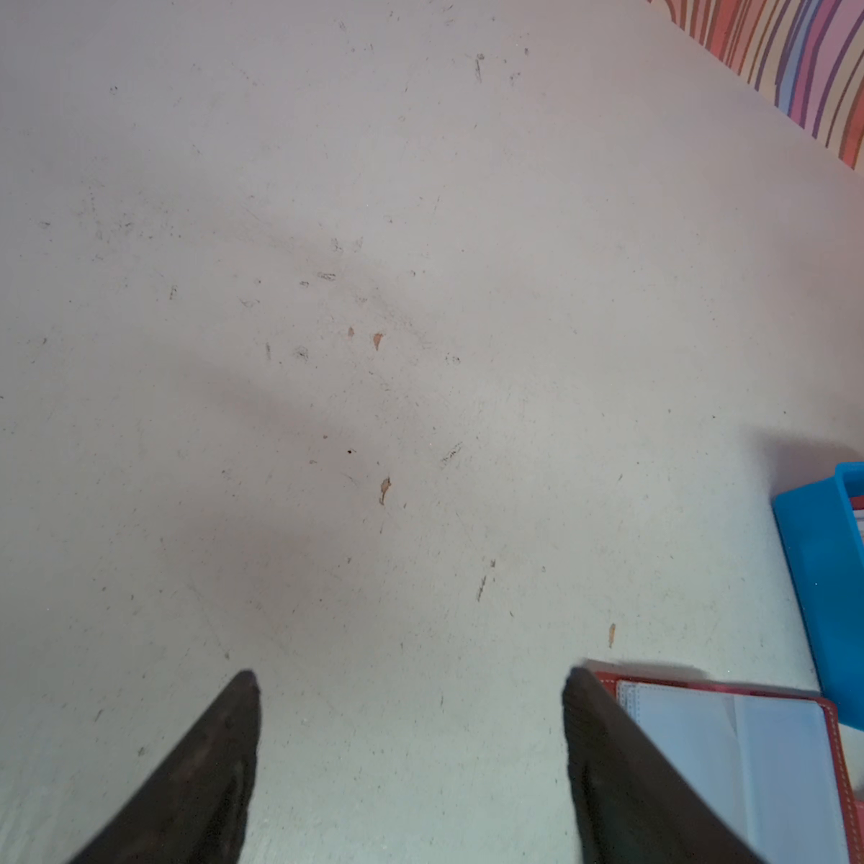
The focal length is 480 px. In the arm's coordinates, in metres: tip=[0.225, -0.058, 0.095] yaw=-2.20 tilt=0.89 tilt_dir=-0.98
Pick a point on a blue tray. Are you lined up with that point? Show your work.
Blue tray: pixel (834, 580)
Spot straight below the gripper: (311, 666)
Gap right in the image ≈ 0.266 m
Gap up in the image ≈ 0.029 m
Image right, in the arm's axes = (cos(yaw), sin(yaw)) = (cos(-2.20), sin(-2.20)) = (-0.589, -0.808)
Image up, in the arm's axes = (-sin(yaw), cos(yaw)) = (0.808, -0.589)
Move = gap right * image right + gap up * image up = 0.266 * (-0.589, -0.808) + 0.029 * (0.808, -0.589) = (-0.133, -0.232) m
Goal = tip + move = (0.225, -0.058) + (-0.133, -0.232) = (0.092, -0.290) m
Length of the move = sqrt((-0.133)^2 + (-0.232)^2) = 0.267 m
Lined up (within 0.02 m)? 0.267 >= 0.02, so no
